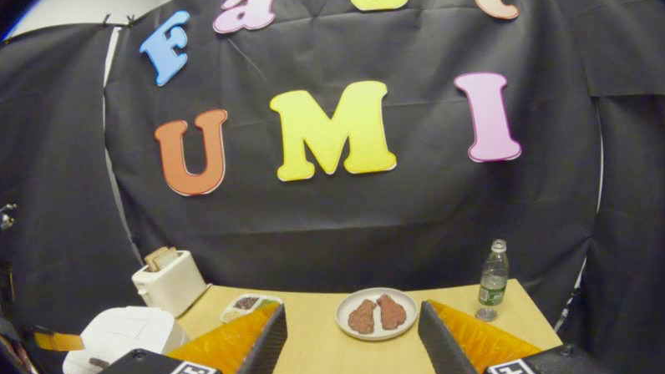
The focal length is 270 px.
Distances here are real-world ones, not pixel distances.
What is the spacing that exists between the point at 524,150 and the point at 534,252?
394 millimetres

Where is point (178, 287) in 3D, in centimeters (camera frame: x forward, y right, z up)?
(66.5, -47.7, -33.5)

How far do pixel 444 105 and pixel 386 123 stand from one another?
0.613 feet

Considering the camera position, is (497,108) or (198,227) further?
(198,227)

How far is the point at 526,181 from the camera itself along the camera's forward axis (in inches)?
26.73

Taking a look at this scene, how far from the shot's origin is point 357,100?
2.529 feet

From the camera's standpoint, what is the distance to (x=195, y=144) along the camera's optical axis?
83.9cm

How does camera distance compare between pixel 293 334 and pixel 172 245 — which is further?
pixel 172 245

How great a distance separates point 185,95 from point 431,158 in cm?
87.5

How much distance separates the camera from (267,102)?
81.1 cm

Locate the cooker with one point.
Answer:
(120, 332)

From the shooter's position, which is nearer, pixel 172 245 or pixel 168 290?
pixel 168 290

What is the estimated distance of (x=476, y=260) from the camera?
74.1cm

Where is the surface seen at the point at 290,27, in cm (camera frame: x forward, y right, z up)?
(76.5, -15.4, 62.5)

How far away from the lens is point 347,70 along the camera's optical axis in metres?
0.766

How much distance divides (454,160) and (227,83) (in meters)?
0.779

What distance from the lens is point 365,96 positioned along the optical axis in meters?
0.765

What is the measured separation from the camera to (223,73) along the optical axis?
0.798 meters
